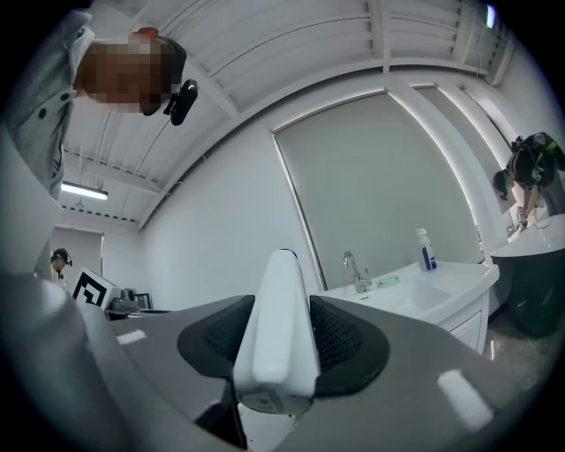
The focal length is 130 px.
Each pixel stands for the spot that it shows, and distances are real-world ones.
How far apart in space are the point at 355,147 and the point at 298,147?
542 millimetres

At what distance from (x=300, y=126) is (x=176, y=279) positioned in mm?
2583

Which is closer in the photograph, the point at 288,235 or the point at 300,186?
the point at 288,235

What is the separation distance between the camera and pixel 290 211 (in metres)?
1.006

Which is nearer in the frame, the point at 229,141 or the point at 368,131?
the point at 368,131

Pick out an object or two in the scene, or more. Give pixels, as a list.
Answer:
- bottle (277, 322)

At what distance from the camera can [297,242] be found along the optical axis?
3.104 ft

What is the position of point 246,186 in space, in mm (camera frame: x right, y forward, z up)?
(-349, 1216, 396)

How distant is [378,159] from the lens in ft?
3.007

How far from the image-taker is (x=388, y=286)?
56.3 centimetres

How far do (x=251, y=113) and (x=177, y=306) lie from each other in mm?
2771

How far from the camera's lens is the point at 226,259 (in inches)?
47.10

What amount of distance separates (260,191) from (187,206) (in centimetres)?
123.3

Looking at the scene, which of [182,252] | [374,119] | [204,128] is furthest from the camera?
[182,252]

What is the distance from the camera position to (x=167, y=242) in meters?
1.788

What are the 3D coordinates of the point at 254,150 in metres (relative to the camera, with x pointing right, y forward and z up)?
(-0.297, 1.254, 0.807)

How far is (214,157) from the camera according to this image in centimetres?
151.9

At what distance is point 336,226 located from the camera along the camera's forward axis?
1.002m
